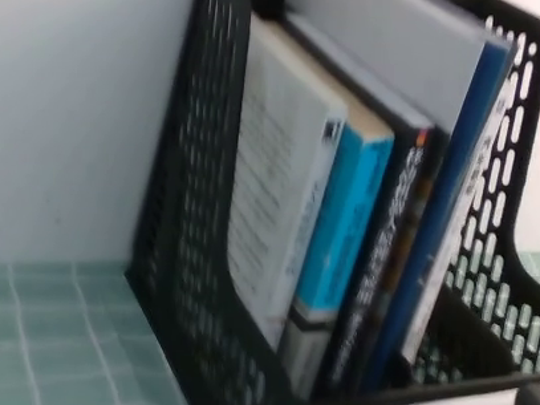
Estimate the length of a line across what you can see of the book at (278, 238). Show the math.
True span ~ 15.9 cm
Edges: (267, 340), (300, 57)
Span in pixels = sqrt((300 - 267)**2 + (340 - 57)**2) = 285 px
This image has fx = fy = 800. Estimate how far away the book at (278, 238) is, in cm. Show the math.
Distance = focal length * true span / span in pixels = 800 * 15.9 / 285 = 44.6 cm
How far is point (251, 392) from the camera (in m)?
0.467
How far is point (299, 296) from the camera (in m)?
0.448
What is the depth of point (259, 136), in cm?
45.6
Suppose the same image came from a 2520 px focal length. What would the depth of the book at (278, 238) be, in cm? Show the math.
Distance = focal length * true span / span in pixels = 2520 * 15.9 / 285 = 140.6 cm
